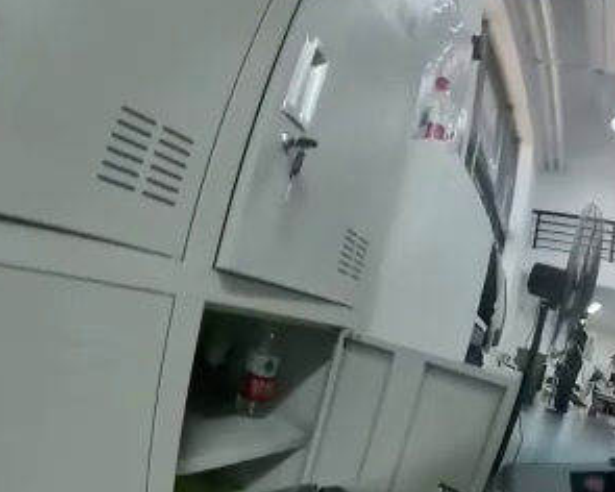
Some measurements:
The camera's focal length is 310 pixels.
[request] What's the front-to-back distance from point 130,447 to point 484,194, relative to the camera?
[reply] Roughly 3.550 metres farther from the camera.
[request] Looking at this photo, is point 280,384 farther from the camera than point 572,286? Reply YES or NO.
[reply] NO
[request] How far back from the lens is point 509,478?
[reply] 0.185 metres or so.
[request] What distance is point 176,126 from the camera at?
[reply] That's 0.266 metres.
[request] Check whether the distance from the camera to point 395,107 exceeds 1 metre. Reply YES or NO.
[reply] NO
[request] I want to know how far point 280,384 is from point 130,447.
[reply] Roughly 0.366 metres in a straight line.
